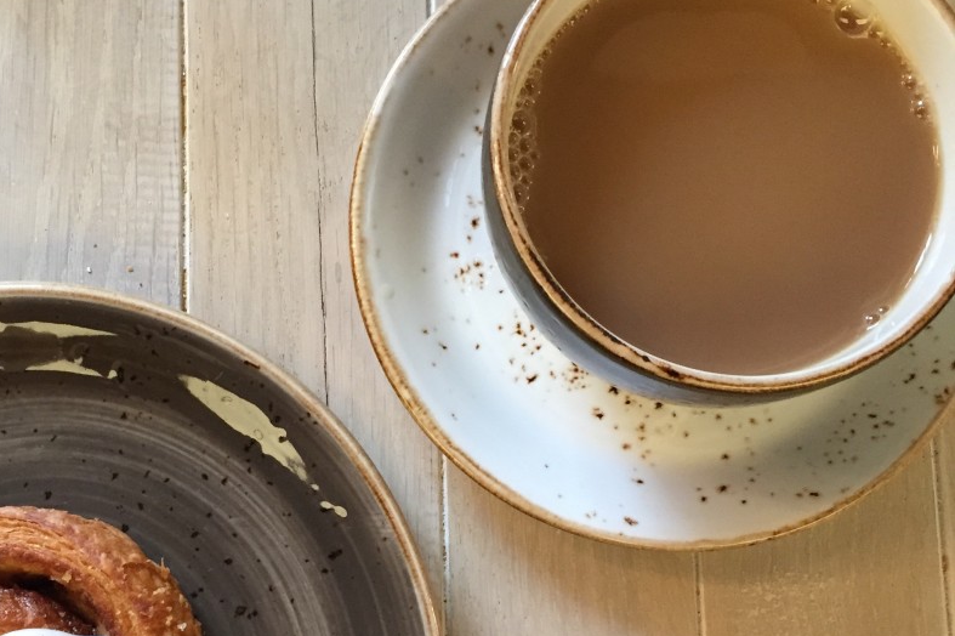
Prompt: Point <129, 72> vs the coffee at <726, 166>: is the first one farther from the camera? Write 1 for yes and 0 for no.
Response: 1

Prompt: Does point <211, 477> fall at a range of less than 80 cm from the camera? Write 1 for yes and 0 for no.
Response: 1

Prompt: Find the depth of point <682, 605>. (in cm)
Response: The depth is 44.3 cm.

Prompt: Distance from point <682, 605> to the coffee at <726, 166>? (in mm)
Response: The distance is about 117 mm.

